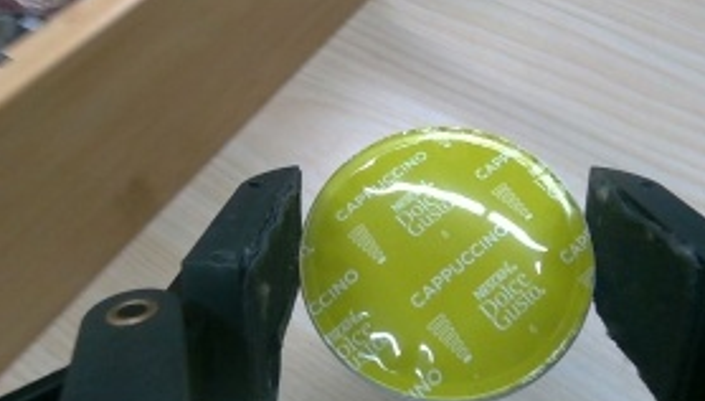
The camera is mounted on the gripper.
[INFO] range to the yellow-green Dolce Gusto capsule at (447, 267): 8.7 centimeters
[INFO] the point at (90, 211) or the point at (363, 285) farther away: the point at (90, 211)
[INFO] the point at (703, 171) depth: 19.8 centimeters
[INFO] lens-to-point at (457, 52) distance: 23.1 centimeters
